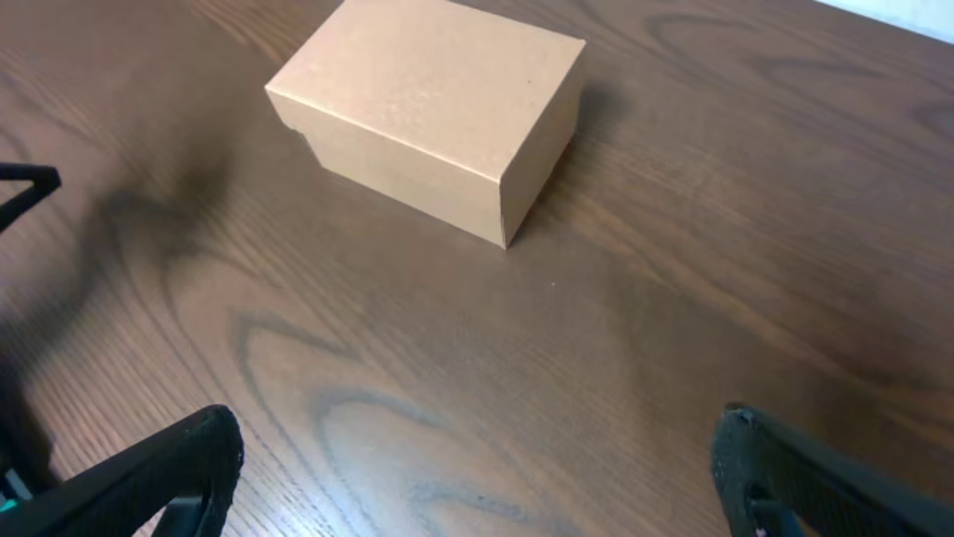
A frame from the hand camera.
From the wrist camera view, is the cardboard at pixel (425, 90) on the gripper's left side? True or false?

true

What vertical correction in the tool frame aligns the tool tip with the cardboard at pixel (425, 90) in cm?

up: 4.3 centimeters

The cardboard at pixel (425, 90): how far in front of the fingers, along the direction the hand points in cm?

28.1 centimeters

